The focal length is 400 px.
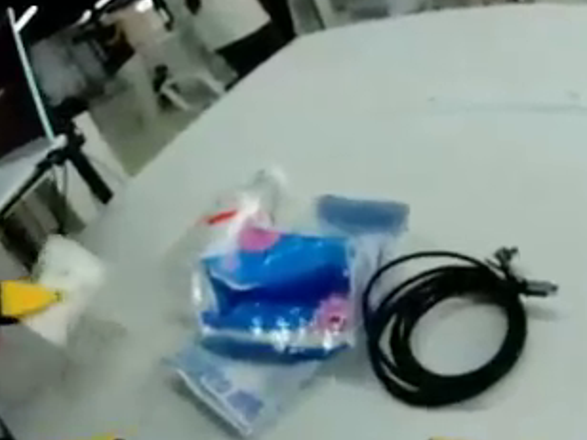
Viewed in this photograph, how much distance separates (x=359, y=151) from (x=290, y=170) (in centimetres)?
8.6

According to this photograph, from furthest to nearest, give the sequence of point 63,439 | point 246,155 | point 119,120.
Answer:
point 119,120, point 246,155, point 63,439

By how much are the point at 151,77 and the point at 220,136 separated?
360.6 cm

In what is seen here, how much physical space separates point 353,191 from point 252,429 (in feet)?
0.837

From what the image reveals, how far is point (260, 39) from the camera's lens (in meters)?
2.087

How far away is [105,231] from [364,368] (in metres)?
0.472

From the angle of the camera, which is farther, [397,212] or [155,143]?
[155,143]

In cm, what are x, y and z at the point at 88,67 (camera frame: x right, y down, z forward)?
(-223.2, -175.3, 386.4)

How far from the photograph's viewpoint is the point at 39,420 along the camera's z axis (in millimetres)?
304

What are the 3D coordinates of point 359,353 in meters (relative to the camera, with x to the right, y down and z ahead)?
(0.045, 0.089, 0.259)

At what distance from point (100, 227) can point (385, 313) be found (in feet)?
1.626

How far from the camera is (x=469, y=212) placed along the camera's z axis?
1.062 ft

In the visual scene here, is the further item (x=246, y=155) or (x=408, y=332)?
(x=246, y=155)

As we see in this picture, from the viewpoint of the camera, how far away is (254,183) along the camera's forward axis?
41.5 cm

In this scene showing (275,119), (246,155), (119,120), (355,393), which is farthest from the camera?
(119,120)

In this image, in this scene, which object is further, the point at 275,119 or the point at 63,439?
the point at 275,119

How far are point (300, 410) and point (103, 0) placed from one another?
16.125ft

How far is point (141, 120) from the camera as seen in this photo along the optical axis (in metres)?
3.859

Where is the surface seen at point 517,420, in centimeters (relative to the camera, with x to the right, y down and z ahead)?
(12.9, 10.8, 18.2)

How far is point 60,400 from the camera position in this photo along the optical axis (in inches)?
12.51

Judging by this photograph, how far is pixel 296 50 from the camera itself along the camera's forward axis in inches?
39.72

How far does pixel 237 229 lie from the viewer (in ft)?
1.145

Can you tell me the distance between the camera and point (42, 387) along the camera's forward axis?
1.120 ft
